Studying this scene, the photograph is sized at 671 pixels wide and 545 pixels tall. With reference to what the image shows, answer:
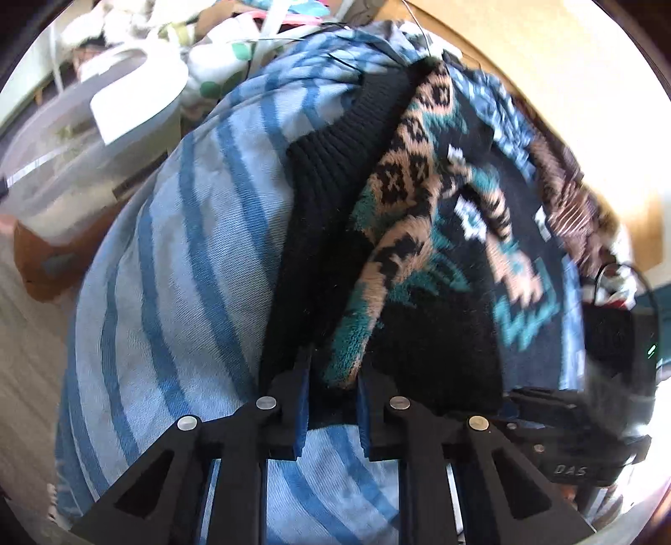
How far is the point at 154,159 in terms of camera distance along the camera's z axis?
26.6 cm

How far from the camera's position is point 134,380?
100mm

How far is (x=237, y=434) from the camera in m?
0.062

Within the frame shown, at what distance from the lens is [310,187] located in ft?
0.527

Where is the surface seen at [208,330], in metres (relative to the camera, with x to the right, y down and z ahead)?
(-0.068, 0.026, 0.126)

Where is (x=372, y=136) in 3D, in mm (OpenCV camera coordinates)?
(30, -114, 180)

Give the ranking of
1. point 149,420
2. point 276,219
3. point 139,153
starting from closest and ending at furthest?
point 149,420, point 276,219, point 139,153

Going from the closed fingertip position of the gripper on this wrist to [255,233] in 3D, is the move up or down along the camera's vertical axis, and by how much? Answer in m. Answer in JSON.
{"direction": "up", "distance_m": 0.064}

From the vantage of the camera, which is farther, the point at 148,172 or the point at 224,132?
the point at 148,172

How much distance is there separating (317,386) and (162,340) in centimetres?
8.7

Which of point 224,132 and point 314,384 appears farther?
point 224,132

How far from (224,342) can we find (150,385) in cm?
5.0

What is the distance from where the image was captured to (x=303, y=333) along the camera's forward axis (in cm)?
13.5

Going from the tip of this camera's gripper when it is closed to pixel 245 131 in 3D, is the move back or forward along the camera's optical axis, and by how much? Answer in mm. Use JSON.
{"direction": "forward", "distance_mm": 47}

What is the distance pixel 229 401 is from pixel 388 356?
0.086 m

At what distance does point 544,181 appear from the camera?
0.405 metres

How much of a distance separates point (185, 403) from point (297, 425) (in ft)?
0.249

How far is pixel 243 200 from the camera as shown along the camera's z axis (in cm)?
15.5

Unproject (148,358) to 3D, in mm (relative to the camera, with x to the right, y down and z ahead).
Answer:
(-100, 41, 108)

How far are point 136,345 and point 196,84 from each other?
0.418m

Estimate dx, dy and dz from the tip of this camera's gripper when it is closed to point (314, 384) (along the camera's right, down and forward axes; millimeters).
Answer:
(-8, 9, -27)

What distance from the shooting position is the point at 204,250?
0.140 m

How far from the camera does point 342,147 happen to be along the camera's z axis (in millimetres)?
171

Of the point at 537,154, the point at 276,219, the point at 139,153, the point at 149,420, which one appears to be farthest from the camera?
the point at 537,154

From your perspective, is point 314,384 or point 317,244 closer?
point 314,384

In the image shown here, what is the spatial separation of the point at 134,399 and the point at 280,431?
0.309 ft

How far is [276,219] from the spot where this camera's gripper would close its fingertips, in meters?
0.086
